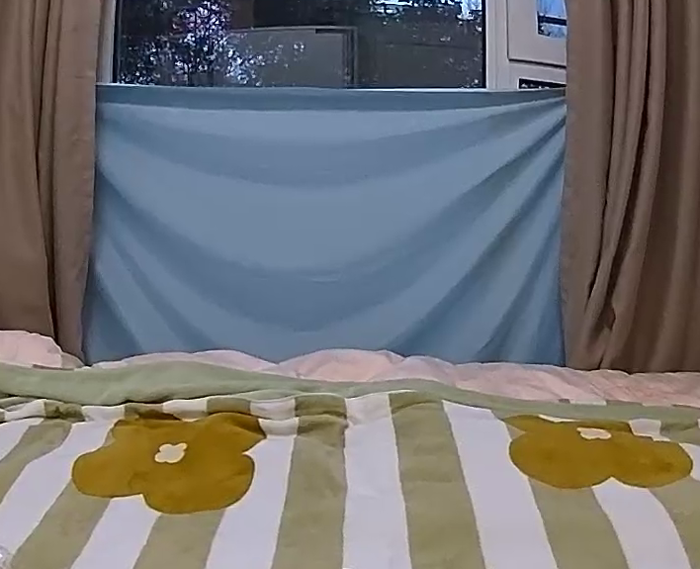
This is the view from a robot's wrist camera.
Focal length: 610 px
Give me the depth of the spot at (113, 239). Report lengths in feet. Round it. Digits only.

4

Give the depth of the spot at (637, 118) relative to the camera. Report lengths in feet. Round it. Digits only.

4

So how far is the spot at (65, 120) from the spot at (380, 141) in feet? Round it. Digits only.

2

Between the spot at (670, 357) and the spot at (113, 239), what's the distance in feet? Round it. Digits only.

4

quick q: the spot at (455, 30) farther from cam than the spot at (65, 120)? (Y/N)

Y

